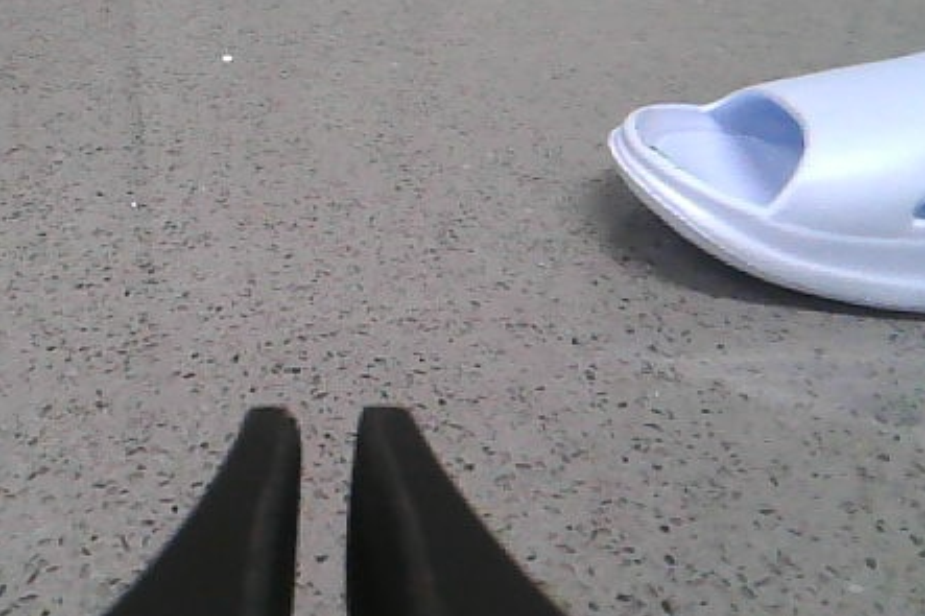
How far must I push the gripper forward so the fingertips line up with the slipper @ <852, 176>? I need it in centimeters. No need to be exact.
16 centimeters
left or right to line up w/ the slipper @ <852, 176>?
Right
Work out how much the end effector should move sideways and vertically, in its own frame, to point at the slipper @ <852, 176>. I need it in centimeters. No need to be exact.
14 centimeters right, 2 centimeters down
